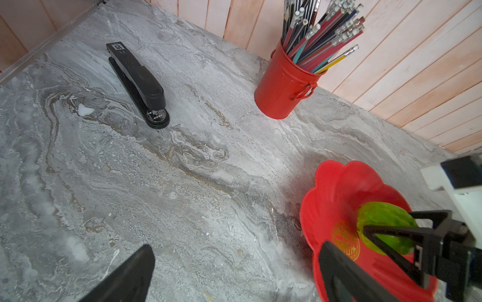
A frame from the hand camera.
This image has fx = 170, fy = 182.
**Question:** Suppose the robot is aiming for the black stapler but is positioned above the bumpy green ball by mistake. To fix this, should it move right or left?
A) right
B) left
**Answer:** B

**Question:** Should the camera pan left to bring the bumpy green ball to the centre of the shot?
A) yes
B) no
**Answer:** B

**Question:** A stop to keep the black stapler from being dragged toward the gripper should go on which side of the black stapler, right or left, in the camera's view?
A) right
B) left
**Answer:** A

**Question:** If pixels are streamed from the bottom row upward, does the black stapler arrive after the bumpy green ball?
A) no
B) yes
**Answer:** B

